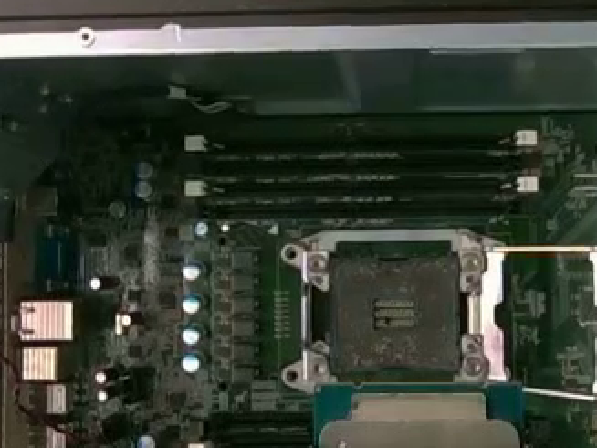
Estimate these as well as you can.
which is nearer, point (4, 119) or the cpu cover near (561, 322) point (4, 119)
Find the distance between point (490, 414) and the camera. 15.7cm
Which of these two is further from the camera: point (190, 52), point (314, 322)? point (314, 322)
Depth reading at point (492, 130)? 32.4cm
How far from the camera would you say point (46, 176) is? 33.4cm
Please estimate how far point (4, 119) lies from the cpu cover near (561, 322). 24.3cm
